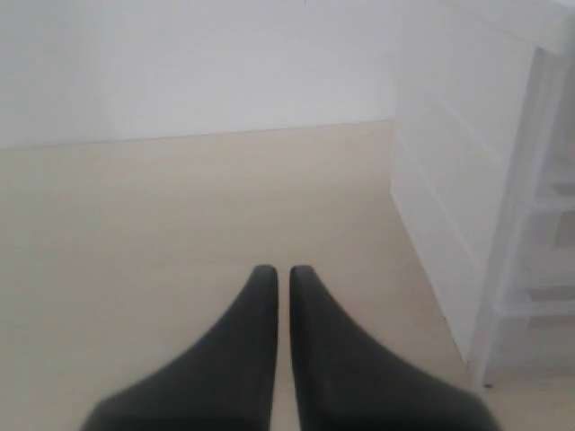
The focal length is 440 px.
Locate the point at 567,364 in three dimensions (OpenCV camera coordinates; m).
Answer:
(0.185, 0.111, 0.293)

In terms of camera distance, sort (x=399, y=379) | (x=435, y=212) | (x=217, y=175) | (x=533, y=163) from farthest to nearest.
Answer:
1. (x=217, y=175)
2. (x=435, y=212)
3. (x=533, y=163)
4. (x=399, y=379)

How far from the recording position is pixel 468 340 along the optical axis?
11.95 inches

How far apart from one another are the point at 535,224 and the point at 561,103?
6.8 centimetres

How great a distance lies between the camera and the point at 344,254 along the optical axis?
41.7 cm

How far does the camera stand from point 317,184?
0.529m

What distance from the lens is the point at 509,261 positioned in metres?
0.248

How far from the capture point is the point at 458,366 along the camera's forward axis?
0.307 metres

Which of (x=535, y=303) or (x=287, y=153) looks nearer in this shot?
(x=535, y=303)

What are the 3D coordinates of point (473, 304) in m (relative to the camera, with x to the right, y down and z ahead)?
(0.122, 0.071, 0.291)

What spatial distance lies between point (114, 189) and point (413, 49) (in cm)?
38.6

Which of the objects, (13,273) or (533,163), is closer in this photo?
(533,163)

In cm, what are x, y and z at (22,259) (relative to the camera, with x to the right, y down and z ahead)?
(-26.2, 6.4, 44.5)

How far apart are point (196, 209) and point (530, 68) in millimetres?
375

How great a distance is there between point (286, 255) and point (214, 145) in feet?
0.919

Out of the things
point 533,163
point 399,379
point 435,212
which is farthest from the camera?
point 435,212

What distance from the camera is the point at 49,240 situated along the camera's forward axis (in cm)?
47.0

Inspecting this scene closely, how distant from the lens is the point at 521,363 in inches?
11.42

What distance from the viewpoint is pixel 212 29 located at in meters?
0.596

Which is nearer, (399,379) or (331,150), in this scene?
(399,379)

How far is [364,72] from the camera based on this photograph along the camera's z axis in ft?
2.082

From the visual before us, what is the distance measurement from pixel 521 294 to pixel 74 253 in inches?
15.62

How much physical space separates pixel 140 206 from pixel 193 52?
0.234 meters
